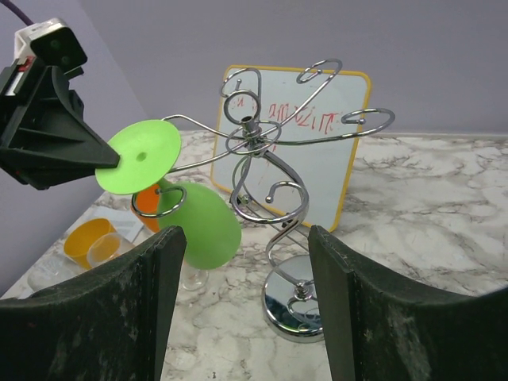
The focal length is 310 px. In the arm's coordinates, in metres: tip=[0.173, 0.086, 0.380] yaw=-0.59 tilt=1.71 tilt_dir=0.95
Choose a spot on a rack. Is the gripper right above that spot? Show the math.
Rack: at (290, 298)
Spot straight below the gripper: below the image
Offset right in the image ≈ -0.034 m
Offset up in the image ≈ 0.161 m
Image right, in the arm's axes = (cos(yaw), sin(yaw)) = (cos(-0.59), sin(-0.59)) = (0.831, -0.556)
Image up, in the arm's axes = (-sin(yaw), cos(yaw)) = (0.556, 0.831)
Move = offset right × image right + offset up × image up = -0.034 × (0.831, -0.556) + 0.161 × (0.556, 0.831) = (0.061, 0.153) m
Target = tip + move = (0.173, 0.086) + (0.061, 0.153) = (0.234, 0.239) m
Distance to move = √(0.061² + 0.153²) = 0.165 m
Lined up (within 0.02 m)? 0.165 ≥ 0.02, so no
